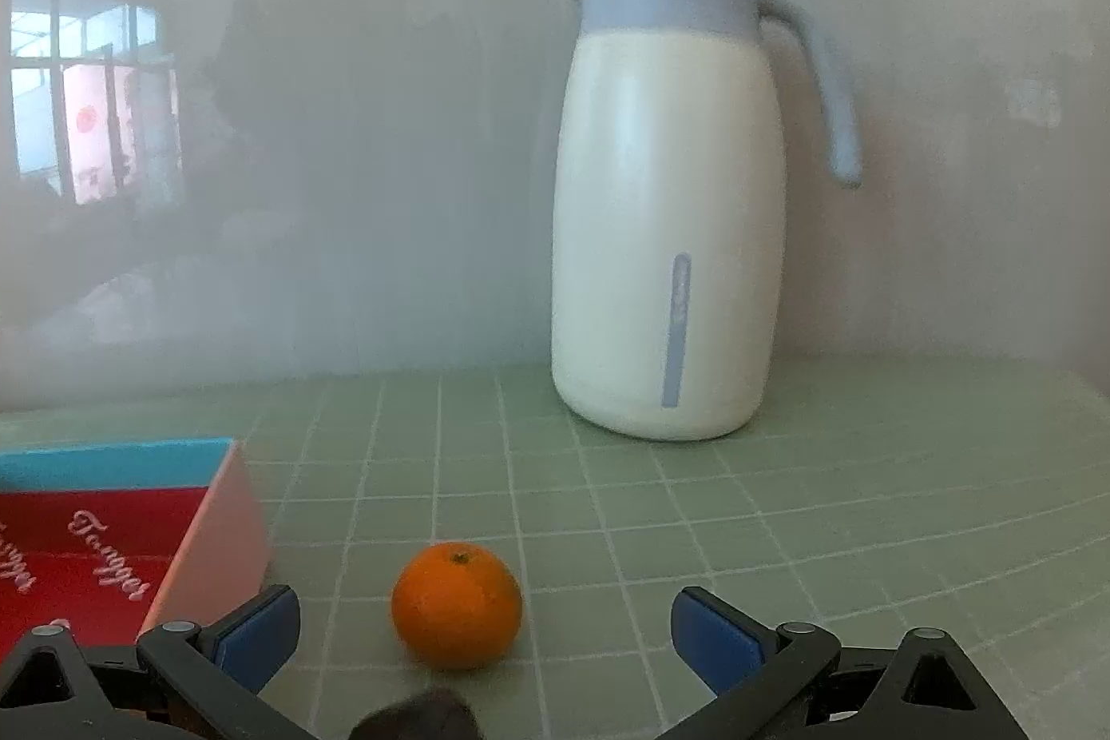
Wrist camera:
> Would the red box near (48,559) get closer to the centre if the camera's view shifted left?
Yes
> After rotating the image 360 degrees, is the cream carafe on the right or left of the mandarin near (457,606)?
Right
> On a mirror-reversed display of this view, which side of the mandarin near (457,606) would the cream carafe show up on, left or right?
Left
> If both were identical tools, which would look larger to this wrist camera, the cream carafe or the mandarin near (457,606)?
The mandarin
